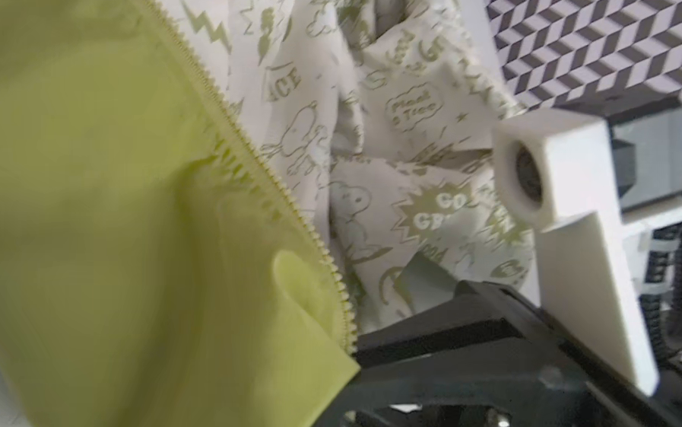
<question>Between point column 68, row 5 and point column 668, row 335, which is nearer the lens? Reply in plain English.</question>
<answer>Measured from the camera, the closer of point column 668, row 335 and point column 68, row 5 is point column 68, row 5.</answer>
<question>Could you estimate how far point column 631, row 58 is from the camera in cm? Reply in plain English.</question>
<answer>Judging by eye, point column 631, row 58 is 73.4 cm from the camera.</answer>
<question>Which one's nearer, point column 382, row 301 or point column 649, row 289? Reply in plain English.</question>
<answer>Checking point column 382, row 301 against point column 649, row 289, the one with less depth is point column 649, row 289.</answer>
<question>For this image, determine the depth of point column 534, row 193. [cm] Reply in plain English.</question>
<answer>Point column 534, row 193 is at a depth of 17.8 cm.</answer>
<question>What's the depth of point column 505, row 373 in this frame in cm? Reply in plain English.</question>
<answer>From the viewpoint of this photo, point column 505, row 373 is 17.1 cm away.</answer>
